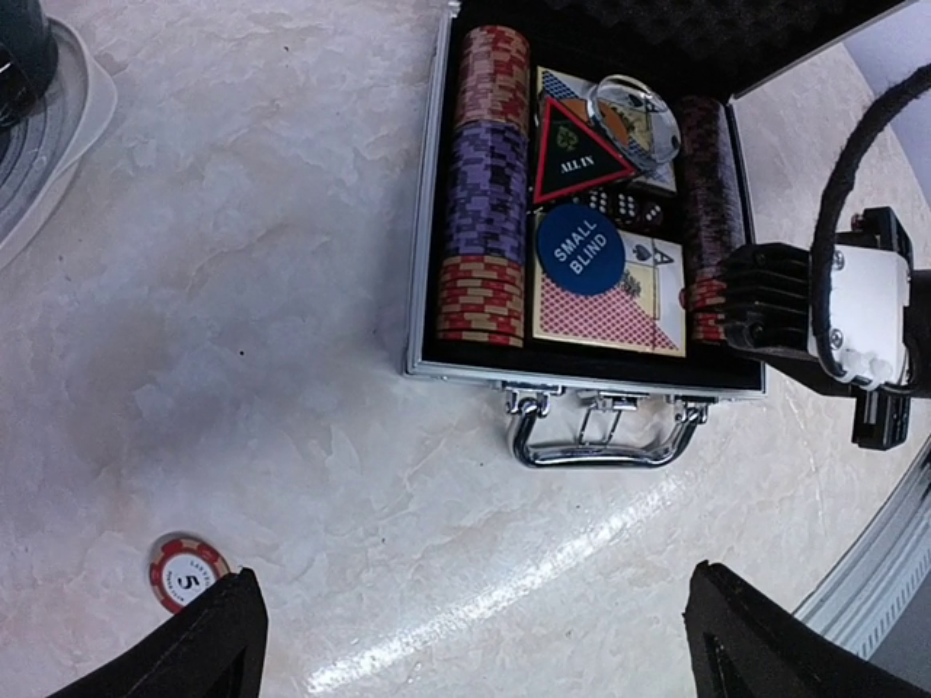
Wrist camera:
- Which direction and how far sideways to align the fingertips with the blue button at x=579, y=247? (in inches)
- 2.2 inches right.
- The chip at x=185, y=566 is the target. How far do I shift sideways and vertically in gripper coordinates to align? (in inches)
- 5.1 inches left; 3.4 inches down.
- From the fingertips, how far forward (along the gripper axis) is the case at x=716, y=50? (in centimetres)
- 25.7 centimetres.
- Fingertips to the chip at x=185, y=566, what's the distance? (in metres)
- 0.171 metres.
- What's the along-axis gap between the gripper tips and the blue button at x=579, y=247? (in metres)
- 0.179 metres.
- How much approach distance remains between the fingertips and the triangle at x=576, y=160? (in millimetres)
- 199 millimetres.
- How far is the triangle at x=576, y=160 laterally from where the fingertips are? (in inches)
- 2.2 inches right.
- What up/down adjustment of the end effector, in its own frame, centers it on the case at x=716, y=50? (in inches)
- 5.6 inches up.
